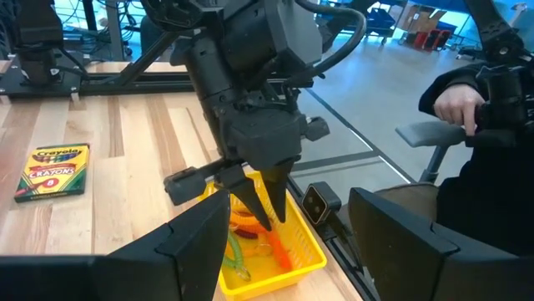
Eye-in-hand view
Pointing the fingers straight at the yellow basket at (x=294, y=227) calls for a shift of 2.0 centimetres to the right and 14.4 centimetres down.
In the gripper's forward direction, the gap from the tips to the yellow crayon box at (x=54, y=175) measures 24.0 centimetres.
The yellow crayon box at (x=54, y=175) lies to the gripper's left.
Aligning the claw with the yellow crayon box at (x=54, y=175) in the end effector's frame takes 30.8 centimetres to the left and 10.0 centimetres down.
